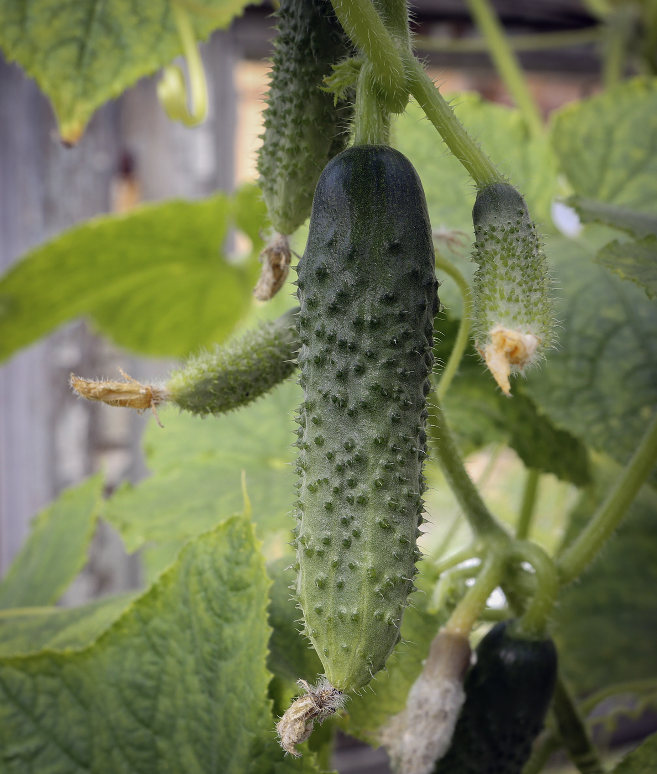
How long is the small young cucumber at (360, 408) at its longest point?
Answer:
110 mm
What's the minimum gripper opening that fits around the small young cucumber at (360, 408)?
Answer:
25 mm
